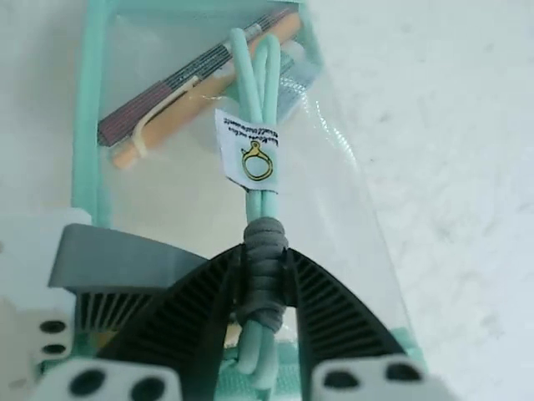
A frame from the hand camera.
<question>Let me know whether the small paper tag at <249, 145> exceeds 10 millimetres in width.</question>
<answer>Yes</answer>
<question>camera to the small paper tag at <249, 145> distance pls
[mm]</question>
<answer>Roughly 155 millimetres from the viewpoint.</answer>
